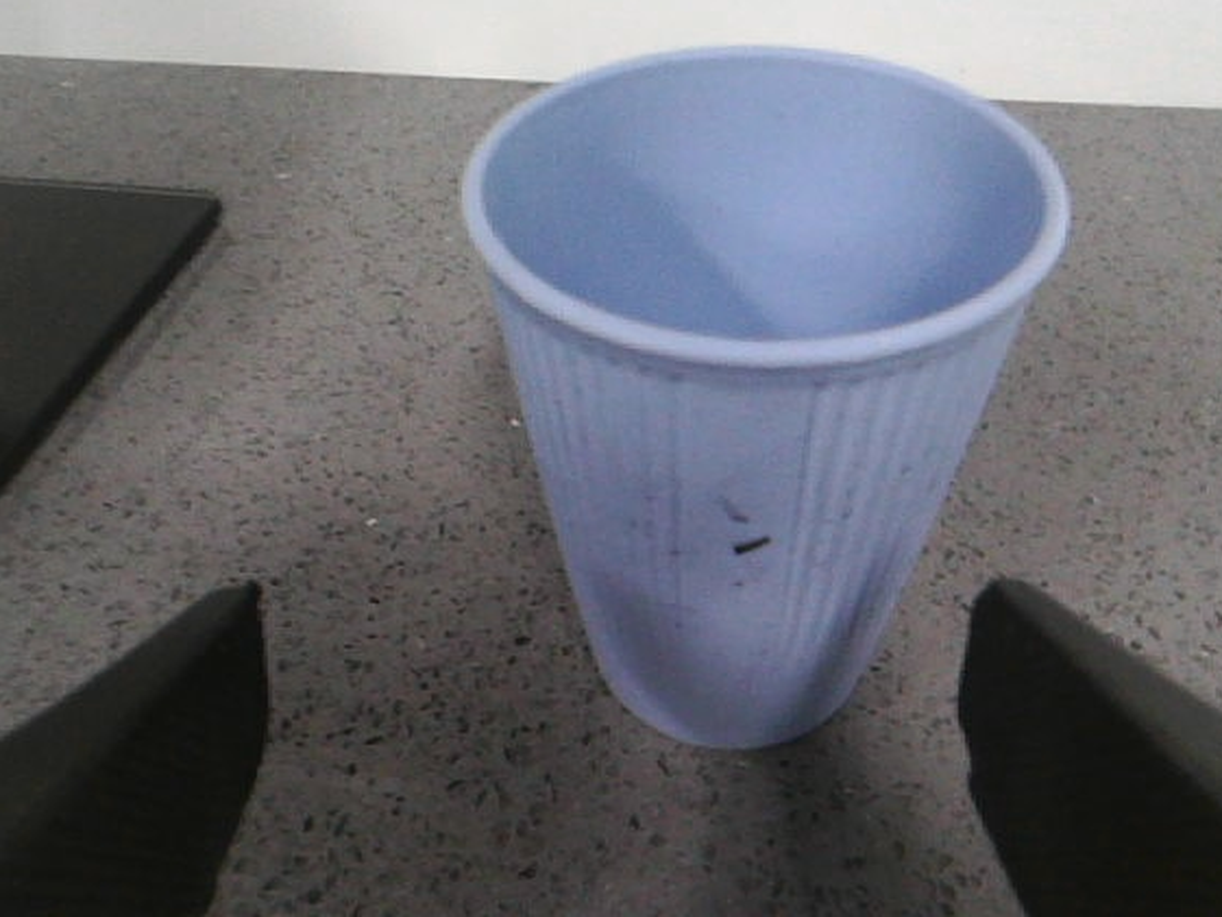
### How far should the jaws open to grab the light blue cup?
It measures about 7.4 cm.

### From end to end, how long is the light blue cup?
10.4 cm or so.

